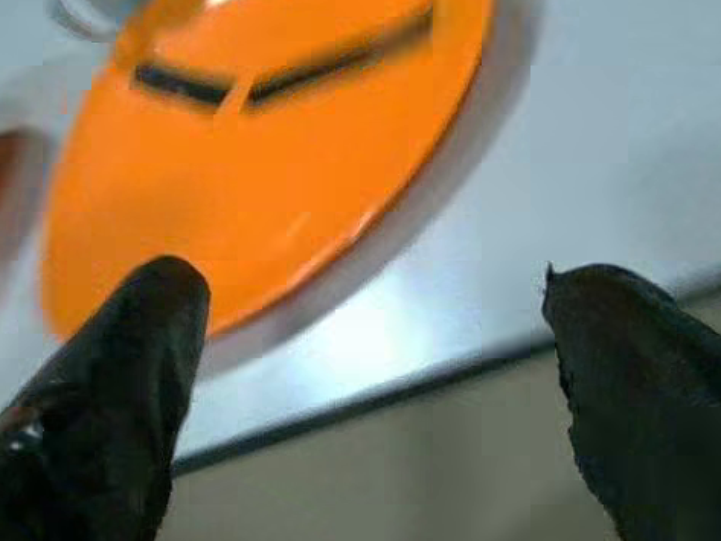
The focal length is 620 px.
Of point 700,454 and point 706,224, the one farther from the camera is point 706,224.
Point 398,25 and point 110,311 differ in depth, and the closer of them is point 110,311.
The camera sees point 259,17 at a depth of 30.0 centimeters.
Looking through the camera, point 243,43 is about 29.8 centimeters away.
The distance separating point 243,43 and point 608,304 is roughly 26.1 centimeters.
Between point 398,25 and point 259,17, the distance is 9.0 centimeters.
